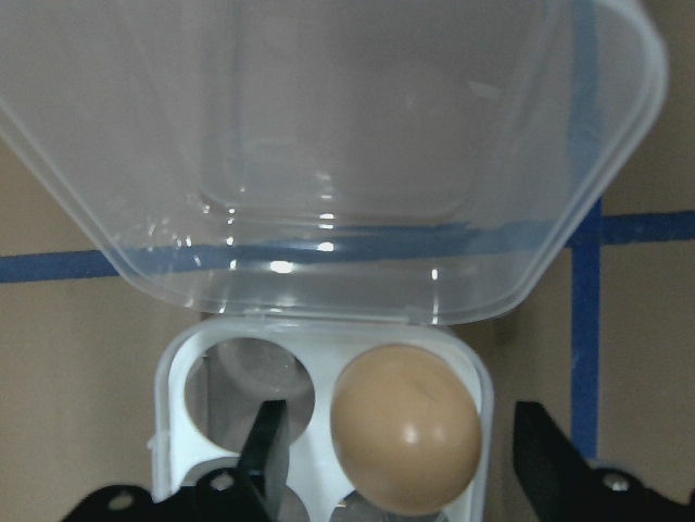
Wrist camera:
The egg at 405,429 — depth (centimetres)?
13 cm.
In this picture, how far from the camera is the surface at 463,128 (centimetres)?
17 cm.
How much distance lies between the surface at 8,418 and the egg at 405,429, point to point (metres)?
0.16 m.
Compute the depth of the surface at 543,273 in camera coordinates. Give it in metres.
0.18 m.
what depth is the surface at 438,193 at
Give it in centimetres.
17 cm.
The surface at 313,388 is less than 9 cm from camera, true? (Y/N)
N.
